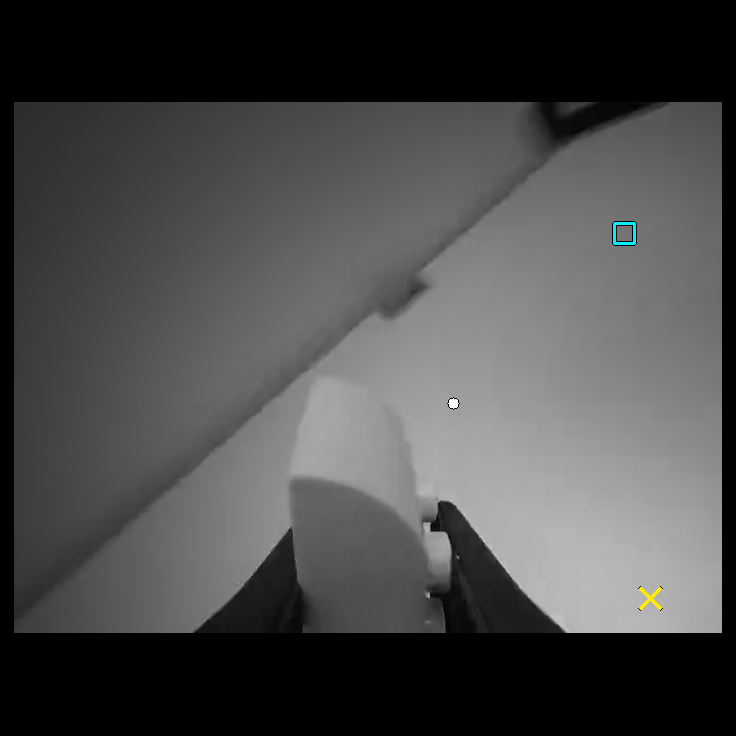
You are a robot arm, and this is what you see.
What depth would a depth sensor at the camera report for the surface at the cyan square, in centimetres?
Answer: ~43.8 cm
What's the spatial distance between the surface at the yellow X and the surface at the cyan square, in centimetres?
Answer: ~34.1 cm
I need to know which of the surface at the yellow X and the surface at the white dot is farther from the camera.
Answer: the surface at the white dot
